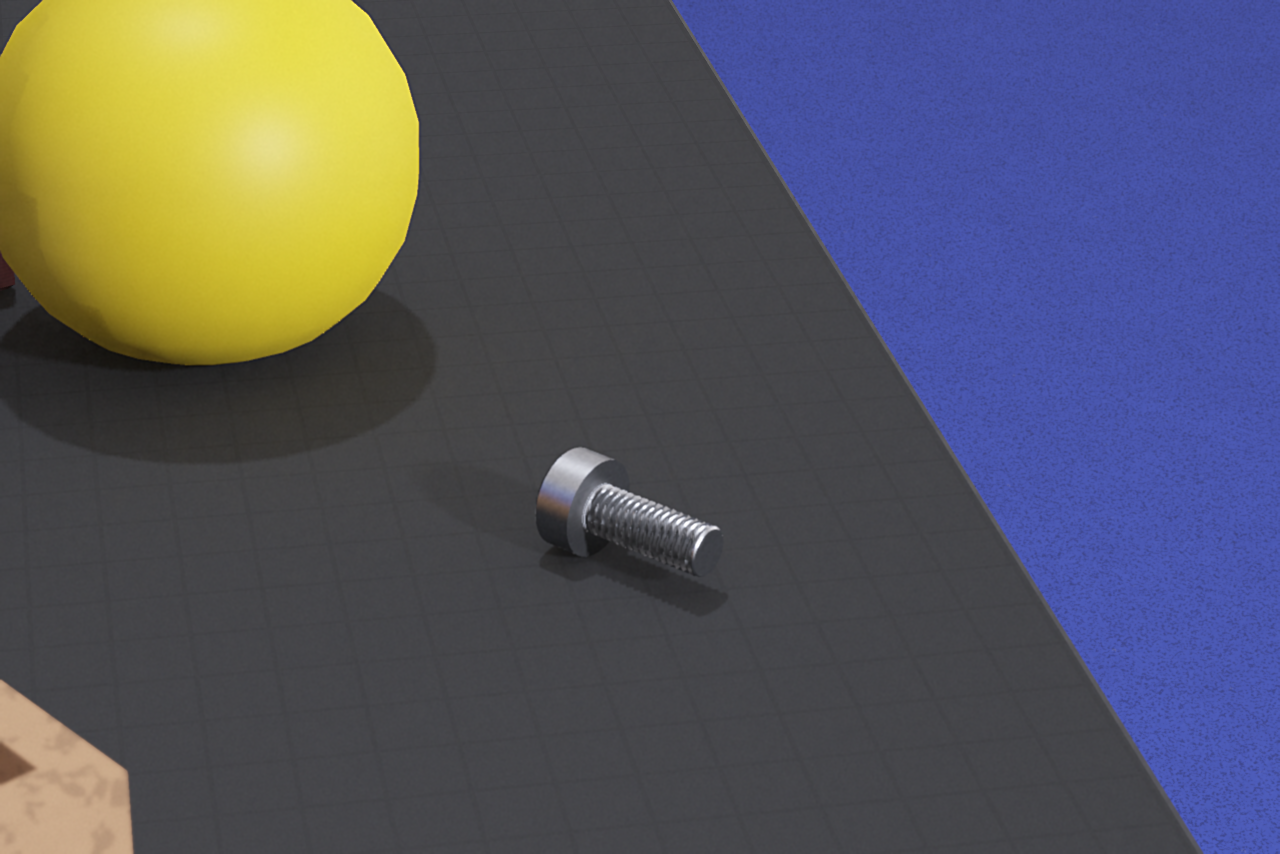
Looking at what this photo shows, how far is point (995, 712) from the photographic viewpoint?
16.05 inches

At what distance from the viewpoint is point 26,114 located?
46.1 centimetres

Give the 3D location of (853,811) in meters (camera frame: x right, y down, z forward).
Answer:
(0.028, 0.050, 0.386)

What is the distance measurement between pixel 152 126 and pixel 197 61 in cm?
1.2

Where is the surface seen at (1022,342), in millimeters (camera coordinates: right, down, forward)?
(331, -73, 2565)

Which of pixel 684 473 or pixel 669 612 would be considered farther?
pixel 684 473

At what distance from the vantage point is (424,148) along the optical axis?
57.8cm

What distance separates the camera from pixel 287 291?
18.38 inches

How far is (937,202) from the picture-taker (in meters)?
2.83

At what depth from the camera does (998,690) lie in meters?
0.41

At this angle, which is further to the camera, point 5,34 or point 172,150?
point 5,34

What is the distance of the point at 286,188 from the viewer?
0.46 m

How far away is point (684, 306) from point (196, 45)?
0.11 metres

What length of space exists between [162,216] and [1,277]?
72 millimetres

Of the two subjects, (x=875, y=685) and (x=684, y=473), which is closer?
(x=875, y=685)

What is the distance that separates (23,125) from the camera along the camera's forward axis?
0.46 metres

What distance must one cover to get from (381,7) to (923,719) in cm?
29.2
